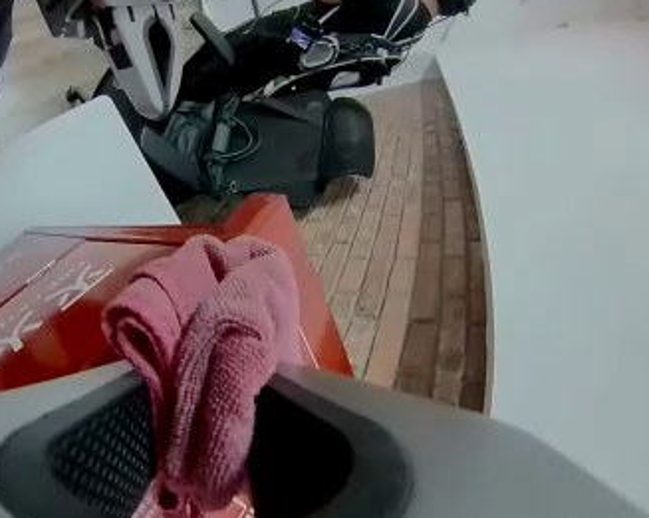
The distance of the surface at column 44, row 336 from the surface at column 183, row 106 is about 124cm.
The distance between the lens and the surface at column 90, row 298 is 15cm.
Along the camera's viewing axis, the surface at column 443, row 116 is 139cm out.
